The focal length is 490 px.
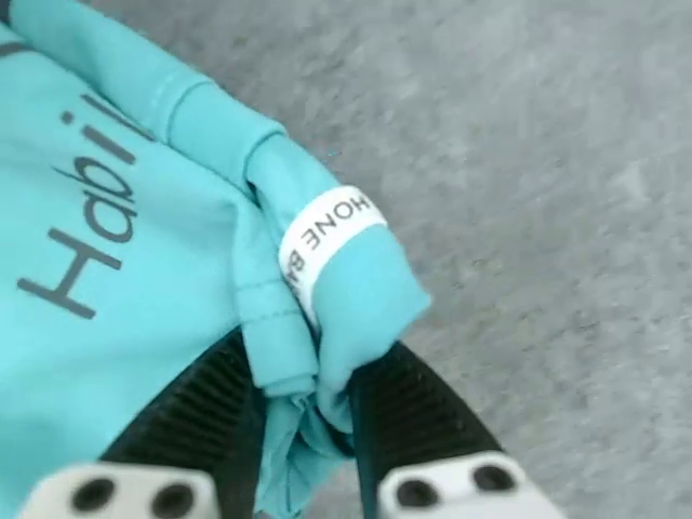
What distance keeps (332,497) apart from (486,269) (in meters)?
0.105

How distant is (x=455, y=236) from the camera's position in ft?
0.584

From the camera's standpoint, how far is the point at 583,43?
0.173 m

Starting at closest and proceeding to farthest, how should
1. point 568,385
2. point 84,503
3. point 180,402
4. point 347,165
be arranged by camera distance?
point 84,503 → point 180,402 → point 347,165 → point 568,385

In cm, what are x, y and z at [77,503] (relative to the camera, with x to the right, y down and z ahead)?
(-3.7, 3.6, 7.0)

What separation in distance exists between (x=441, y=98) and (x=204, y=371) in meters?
0.117

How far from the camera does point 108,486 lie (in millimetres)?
72

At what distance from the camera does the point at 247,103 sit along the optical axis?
0.151 m

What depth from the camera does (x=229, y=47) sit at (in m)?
0.148

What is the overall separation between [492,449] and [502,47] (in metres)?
0.134

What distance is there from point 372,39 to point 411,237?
6.6 centimetres

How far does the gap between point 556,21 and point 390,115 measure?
2.62 inches

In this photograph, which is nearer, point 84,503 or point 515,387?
point 84,503

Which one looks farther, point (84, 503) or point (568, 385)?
point (568, 385)

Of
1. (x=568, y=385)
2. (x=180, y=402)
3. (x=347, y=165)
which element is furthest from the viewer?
(x=568, y=385)

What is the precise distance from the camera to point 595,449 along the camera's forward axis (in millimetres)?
211

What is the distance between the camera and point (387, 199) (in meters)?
0.167

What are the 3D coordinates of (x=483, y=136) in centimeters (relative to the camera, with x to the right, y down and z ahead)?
(4.9, -4.0, 17.0)

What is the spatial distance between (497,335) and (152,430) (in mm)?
138

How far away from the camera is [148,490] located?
71 mm

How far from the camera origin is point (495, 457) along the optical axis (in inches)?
3.09

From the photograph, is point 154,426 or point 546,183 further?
point 546,183

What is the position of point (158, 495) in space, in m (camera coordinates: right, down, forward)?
(-0.026, 0.035, 0.071)
